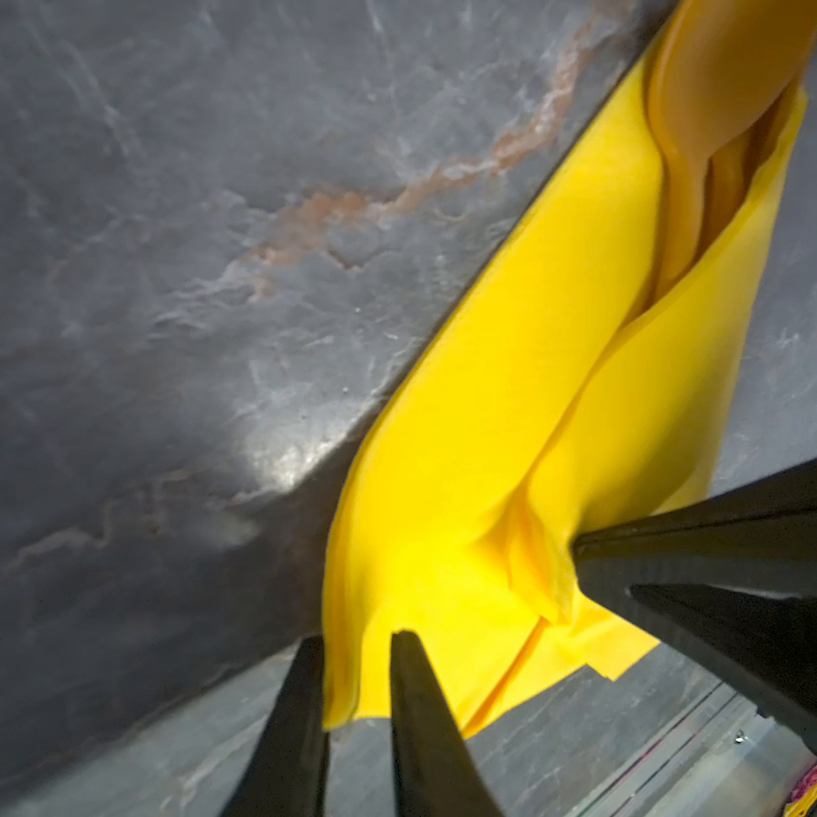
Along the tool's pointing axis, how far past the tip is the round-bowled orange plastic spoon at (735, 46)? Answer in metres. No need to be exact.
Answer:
0.07 m in the pointing direction.
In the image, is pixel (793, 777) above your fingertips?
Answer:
No.
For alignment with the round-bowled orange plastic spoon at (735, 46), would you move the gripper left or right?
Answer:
Right, that's it.
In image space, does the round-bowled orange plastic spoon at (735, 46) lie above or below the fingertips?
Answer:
The round-bowled orange plastic spoon at (735, 46) appears above the fingertips in the image.
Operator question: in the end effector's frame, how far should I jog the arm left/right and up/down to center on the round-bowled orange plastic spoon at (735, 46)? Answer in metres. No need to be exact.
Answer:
Go 0.09 m right and 0.11 m up.
